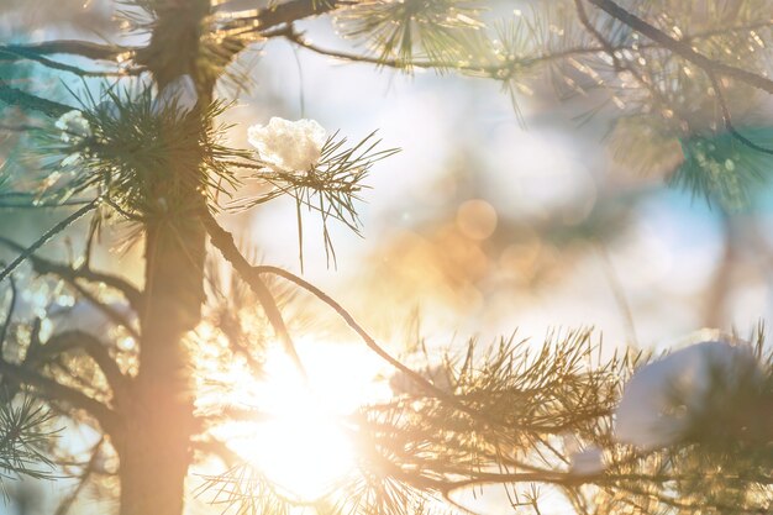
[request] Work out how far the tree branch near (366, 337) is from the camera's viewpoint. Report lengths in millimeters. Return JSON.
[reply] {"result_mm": 1229}
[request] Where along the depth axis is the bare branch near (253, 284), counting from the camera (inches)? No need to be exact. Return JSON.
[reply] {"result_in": 50}
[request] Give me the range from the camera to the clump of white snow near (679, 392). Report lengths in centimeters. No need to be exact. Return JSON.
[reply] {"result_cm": 103}
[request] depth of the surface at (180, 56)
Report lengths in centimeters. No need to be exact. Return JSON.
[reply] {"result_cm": 150}
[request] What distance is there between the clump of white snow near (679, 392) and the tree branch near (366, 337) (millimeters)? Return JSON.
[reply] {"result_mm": 330}
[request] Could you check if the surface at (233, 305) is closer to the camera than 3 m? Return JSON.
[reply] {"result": true}
